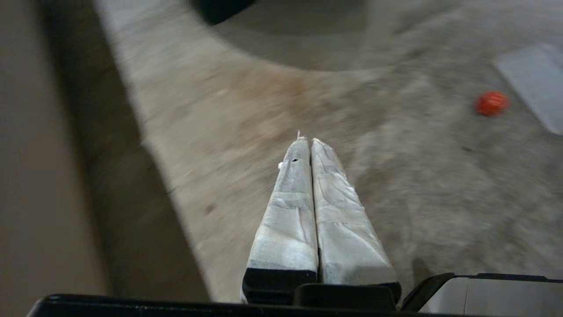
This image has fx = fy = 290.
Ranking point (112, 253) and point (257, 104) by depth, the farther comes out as point (257, 104).
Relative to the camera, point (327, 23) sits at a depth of 92.0 centimetres.
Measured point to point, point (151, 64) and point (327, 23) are 57.3 centimetres apart.
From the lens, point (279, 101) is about 80.9 centimetres away.
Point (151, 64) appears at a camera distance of 87.5 centimetres.
